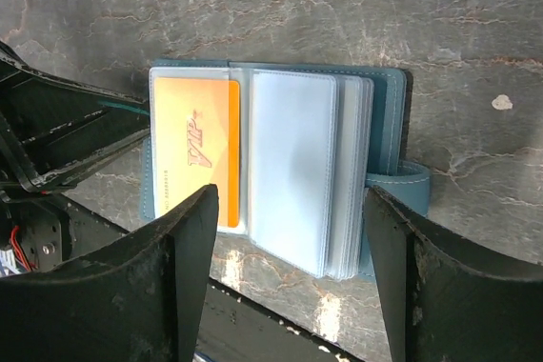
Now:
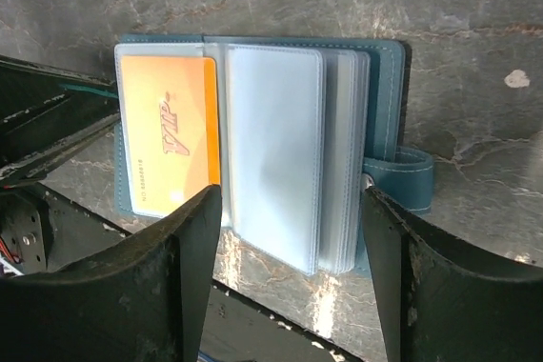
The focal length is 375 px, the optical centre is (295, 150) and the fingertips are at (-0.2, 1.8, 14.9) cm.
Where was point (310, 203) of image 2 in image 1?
[321, 211]
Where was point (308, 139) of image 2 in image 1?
[320, 153]
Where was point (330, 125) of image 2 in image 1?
[340, 141]
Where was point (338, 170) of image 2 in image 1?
[344, 182]
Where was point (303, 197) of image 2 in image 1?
[314, 205]
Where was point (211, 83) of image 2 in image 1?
[234, 103]
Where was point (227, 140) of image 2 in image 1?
[247, 154]
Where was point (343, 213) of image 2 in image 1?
[347, 222]
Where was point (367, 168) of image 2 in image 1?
[369, 182]
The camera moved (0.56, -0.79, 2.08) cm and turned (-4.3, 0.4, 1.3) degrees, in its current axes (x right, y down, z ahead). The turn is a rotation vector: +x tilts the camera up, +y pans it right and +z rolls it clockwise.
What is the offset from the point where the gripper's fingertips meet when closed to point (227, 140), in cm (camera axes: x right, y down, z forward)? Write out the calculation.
In image 1: (247, 154)
Lens distortion: small
Without the rotation = (247, 154) rotated by (4.3, -0.4, -1.3) degrees = (244, 127)
Shift in x = 244 − 227 = 17 px
Pixels from centre = 244 − 295 = -51 px
Depth = (focal length × move right − pixels from centre × move ahead) ÷ shift = (375 × 0.56 − (-51) × 2.08) ÷ 17 = (210 − (-106.08)) ÷ 17 = 316.08 ÷ 17 = 18.6 cm
Right of the camera = (x − centre x) × depth ÷ focal length = (227 − 295) × 18.6 ÷ 375 = -3.4 cm
Down from the camera = (y − centre y) × depth ÷ focal length = (140 − 150) × 18.6 ÷ 375 = -0.5 cm
Offset = (right, down, depth) − fingertips = (-3.4, -0.5, 18.6) − (-0.2, 1.8, 14.9) = (-3.2, -2.3, 3.7) cm
Would the fingertips close on that exact spot? no
